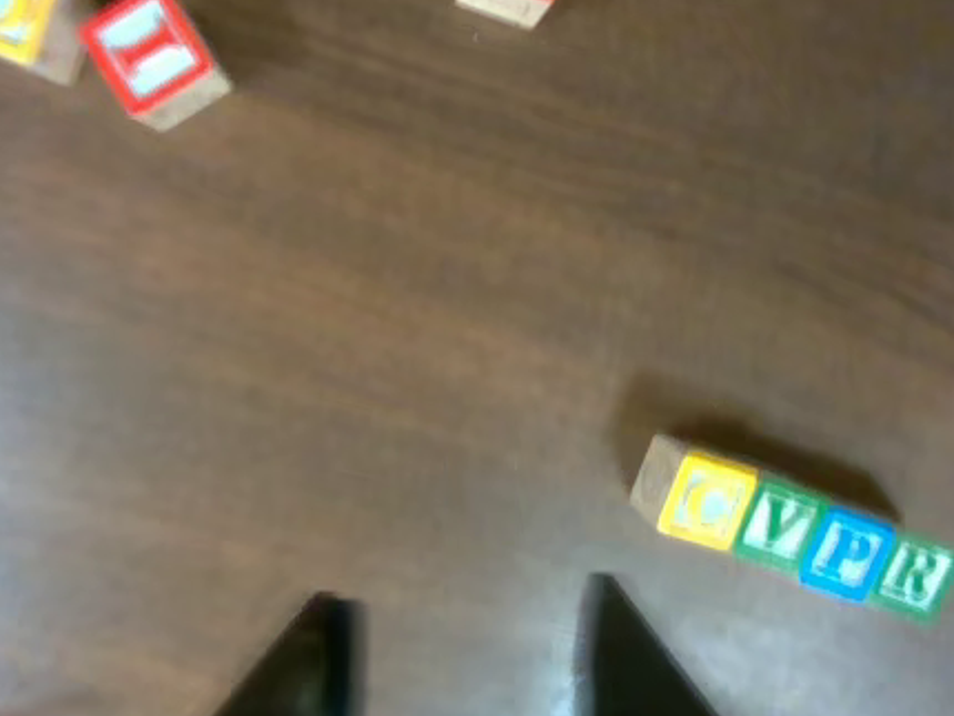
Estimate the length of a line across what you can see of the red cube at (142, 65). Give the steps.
True span ≈ 3.2 cm
Edges: (108, 88), (195, 30)
Span in the image = √((195 − 108)² + (88 − 30)²) = 105 px
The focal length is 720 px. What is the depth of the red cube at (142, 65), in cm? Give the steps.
Depth = focal length × true span / span in the image = 720 × 3.2 / 105 = 21.9 cm
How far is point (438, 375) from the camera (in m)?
0.272
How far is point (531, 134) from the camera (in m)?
0.259
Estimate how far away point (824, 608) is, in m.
0.305
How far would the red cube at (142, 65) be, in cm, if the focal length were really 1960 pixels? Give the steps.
Depth = focal length × true span / span in the image = 1960 × 3.2 / 105 = 59.7 cm
